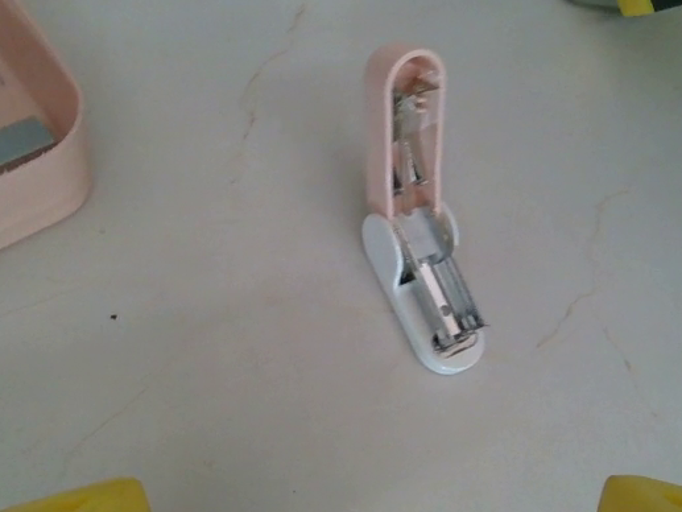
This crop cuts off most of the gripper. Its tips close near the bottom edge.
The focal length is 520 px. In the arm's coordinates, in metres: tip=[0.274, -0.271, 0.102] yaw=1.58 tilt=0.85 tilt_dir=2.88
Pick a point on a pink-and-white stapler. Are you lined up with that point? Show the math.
Pink-and-white stapler: at (420, 247)
Going straight down, the gripper lands at: (299, 505)
Error right in the picture ≈ 0.036 m
Error up in the picture ≈ 0.086 m
Picture right, in the arm's axes = (cos(yaw), sin(yaw)) = (cos(1.58), sin(1.58)) = (-0.009, 1.000)
Picture up, in the arm's axes = (-sin(yaw), cos(yaw)) = (-1.000, -0.009)
Move = error right × picture right + error up × picture up = 0.036 × (-0.009, 1.000) + 0.086 × (-1.000, -0.009) = (-0.086, 0.035) m
Target = tip + move = (0.274, -0.271) + (-0.086, 0.035) = (0.188, -0.236) m
Length of the move = √((-0.086)² + 0.035²) = 0.093 m
Lined up (within 0.02 m)? 0.093 ≥ 0.02, so no
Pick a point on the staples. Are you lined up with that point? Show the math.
Staples: at (7, 143)
Going straight down, the gripper lands at: (299, 505)
Error right in the picture ≈ -0.105 m
Error up in the picture ≈ 0.115 m
Picture right, in the arm's axes = (cos(yaw), sin(yaw)) = (cos(1.58), sin(1.58)) = (-0.009, 1.000)
Picture up, in the arm's axes = (-sin(yaw), cos(yaw)) = (-1.000, -0.009)
Move = error right × picture right + error up × picture up = -0.105 × (-0.009, 1.000) + 0.115 × (-1.000, -0.009) = (-0.114, -0.106) m
Target = tip + move = (0.274, -0.271) + (-0.114, -0.106) = (0.160, -0.377) m
Length of the move = √((-0.114)² + (-0.106)²) = 0.156 m
Lined up (within 0.02 m)? 0.156 ≥ 0.02, so no
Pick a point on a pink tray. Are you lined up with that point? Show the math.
Pink tray: at (15, 217)
Going straight down, the gripper lands at: (299, 505)
Error right in the picture ≈ -0.093 m
Error up in the picture ≈ 0.082 m
Picture right, in the arm's axes = (cos(yaw), sin(yaw)) = (cos(1.58), sin(1.58)) = (-0.009, 1.000)
Picture up, in the arm's axes = (-sin(yaw), cos(yaw)) = (-1.000, -0.009)
Move = error right × picture right + error up × picture up = -0.093 × (-0.009, 1.000) + 0.082 × (-1.000, -0.009) = (-0.081, -0.094) m
Target = tip + move = (0.274, -0.271) + (-0.081, -0.094) = (0.193, -0.365) m
Length of the move = √((-0.081)² + (-0.094)²) = 0.124 m
Lined up (within 0.02 m)? 0.124 ≥ 0.02, so no
